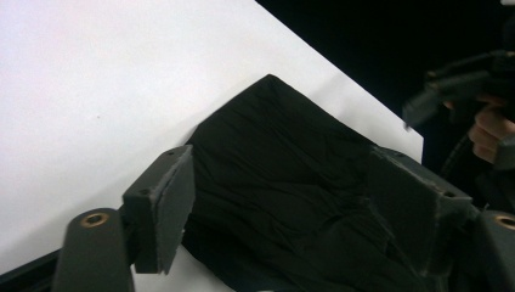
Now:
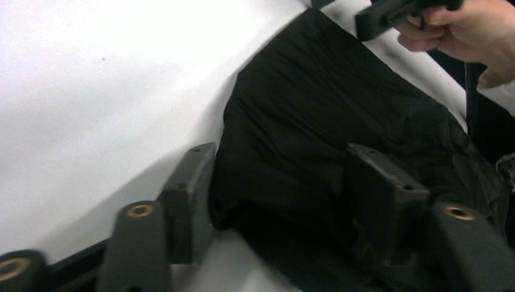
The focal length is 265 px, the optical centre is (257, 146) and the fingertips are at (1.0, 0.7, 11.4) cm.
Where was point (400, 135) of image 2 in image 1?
[337, 172]
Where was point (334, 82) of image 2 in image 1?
[282, 130]
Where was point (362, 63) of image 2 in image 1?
[311, 116]
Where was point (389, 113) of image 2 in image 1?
[329, 155]
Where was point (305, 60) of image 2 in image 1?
[258, 114]
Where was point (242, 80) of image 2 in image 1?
[198, 131]
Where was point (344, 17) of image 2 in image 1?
[301, 82]
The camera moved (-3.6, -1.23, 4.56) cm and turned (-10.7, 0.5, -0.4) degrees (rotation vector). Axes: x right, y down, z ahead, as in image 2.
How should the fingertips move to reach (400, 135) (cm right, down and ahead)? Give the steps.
In image 1: (337, 172)
Lens distortion: small
Without the rotation = (337, 172) rotated by (10.7, -0.5, 0.4) degrees = (334, 123)
Disparity in x = 334 - 400 = -66 px
Pixels from centre = 334 - 257 = 77 px
Depth = (focal length × move right - pixels from centre × move ahead) / disparity = (265 × (-3.6) - 77 × 4.56) / (-66) = (-954 - 351.12) / (-66) = -1305.12 / (-66) = 19.8 cm
Right of the camera = (x - centre x) × depth / focal length = (400 - 257) × 19.8 / 265 = 10.7 cm
Down from the camera = (y - centre y) × depth / focal length = (135 - 146) × 19.8 / 265 = -0.8 cm
From the fingertips = (right, down, depth) - fingertips = (10.7, -0.8, 19.8) - (1.0, 0.7, 11.4) = (9.7, -1.5, 8.4) cm
Between the fingers? no
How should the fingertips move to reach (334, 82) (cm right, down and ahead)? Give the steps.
In image 1: (282, 130)
Lens distortion: small
Without the rotation = (282, 130) rotated by (10.7, -0.5, 0.4) degrees = (281, 79)
Disparity in x = 281 - 334 = -53 px
Pixels from centre = 281 - 257 = 24 px
Depth = (focal length × move right - pixels from centre × move ahead) / disparity = (265 × (-3.6) - 24 × 4.56) / (-53) = (-954 - 109.44) / (-53) = -1063.44 / (-53) = 20.1 cm
Right of the camera = (x - centre x) × depth / focal length = (334 - 257) × 20.1 / 265 = 5.8 cm
Down from the camera = (y - centre y) × depth / focal length = (82 - 146) × 20.1 / 265 = -4.9 cm
From the fingertips = (right, down, depth) - fingertips = (5.8, -4.9, 20.1) - (1.0, 0.7, 11.4) = (4.8, -5.6, 8.7) cm
Between the fingers? no
